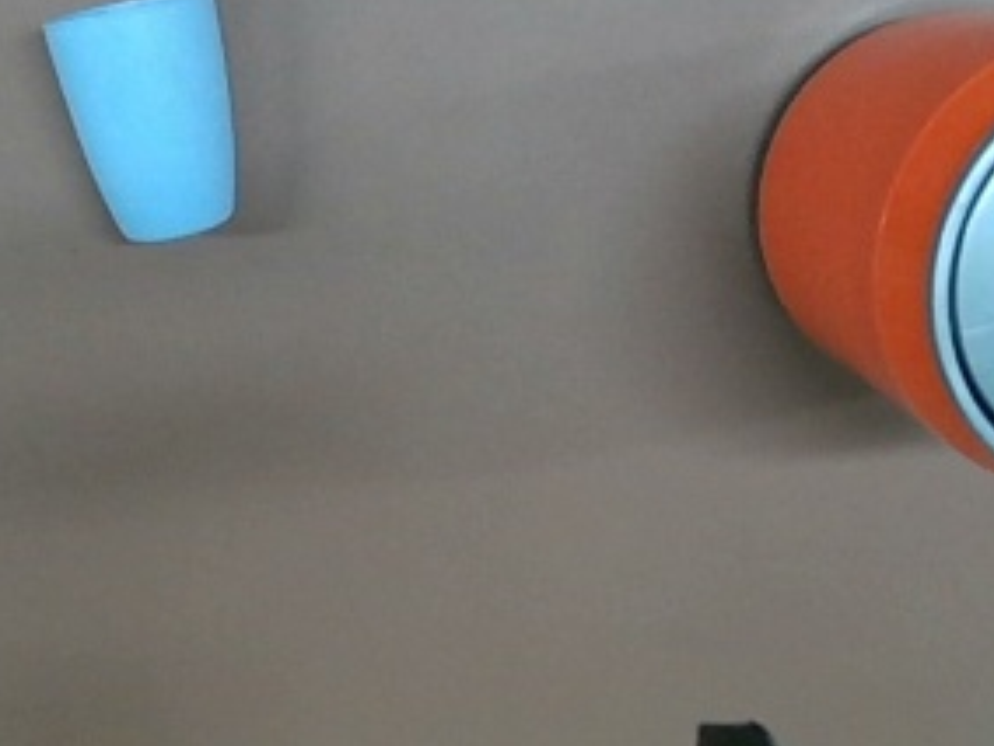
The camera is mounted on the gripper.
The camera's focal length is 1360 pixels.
Give your best guess for how wide the light-blue cup is. Answer in centimeters.
Answer: Roughly 6.9 cm
How far off is the light-blue cup from whoever took this picture? Answer in centimeters.
Answer: Roughly 58.4 cm
Could you tell me how long the light-blue cup is in the real world? Answer in centimeters.
Answer: Roughly 10.9 cm
